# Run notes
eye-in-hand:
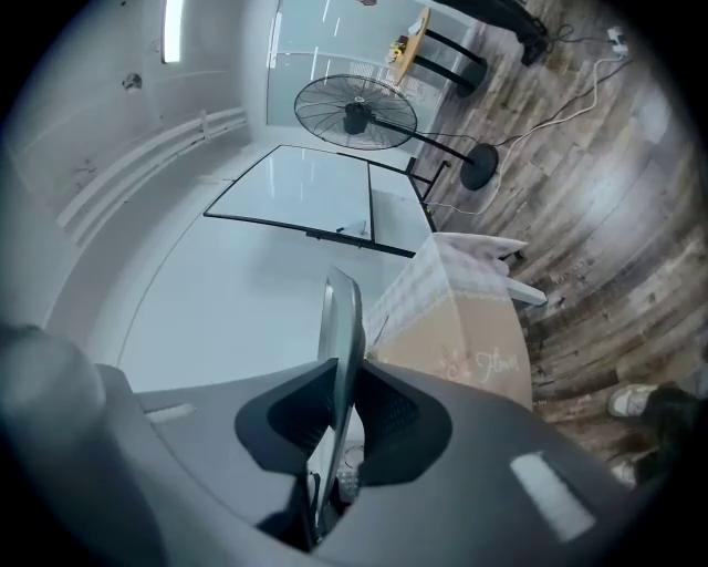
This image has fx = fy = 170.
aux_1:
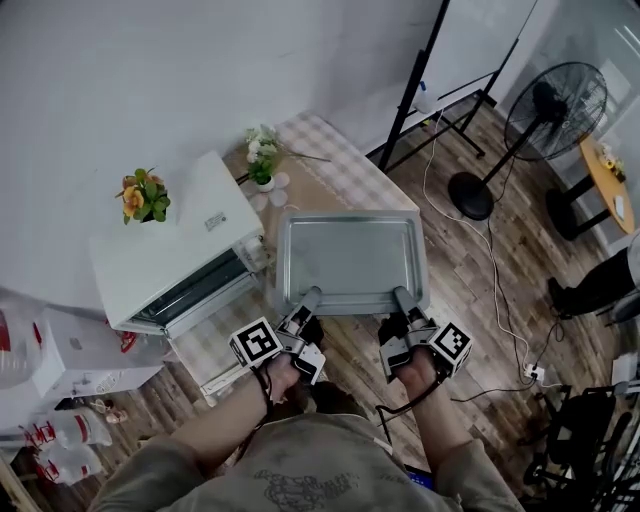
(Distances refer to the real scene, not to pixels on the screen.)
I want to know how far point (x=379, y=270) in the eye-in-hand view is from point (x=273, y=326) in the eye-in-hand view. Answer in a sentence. It's about 0.725m.
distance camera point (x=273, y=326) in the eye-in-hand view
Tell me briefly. Looks like 0.765m.
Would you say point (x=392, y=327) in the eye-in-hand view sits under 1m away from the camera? yes
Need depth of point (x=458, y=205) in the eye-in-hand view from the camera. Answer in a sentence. It's 1.258m away.
